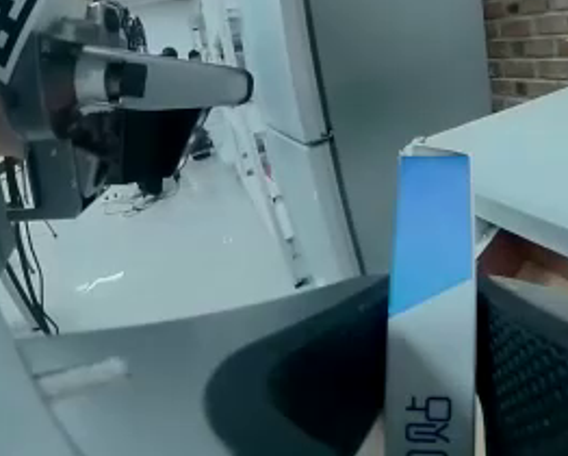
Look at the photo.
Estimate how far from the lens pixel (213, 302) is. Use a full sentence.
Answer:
The camera sees pixel (213, 302) at a depth of 151.5 centimeters.
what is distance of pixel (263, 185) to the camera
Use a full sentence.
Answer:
Pixel (263, 185) has a depth from the camera of 123.5 centimeters.
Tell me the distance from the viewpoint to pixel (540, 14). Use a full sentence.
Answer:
Relative to the camera, pixel (540, 14) sits at a depth of 49.9 centimeters.
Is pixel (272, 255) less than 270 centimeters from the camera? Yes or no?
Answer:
Yes
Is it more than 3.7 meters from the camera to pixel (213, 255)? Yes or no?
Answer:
No
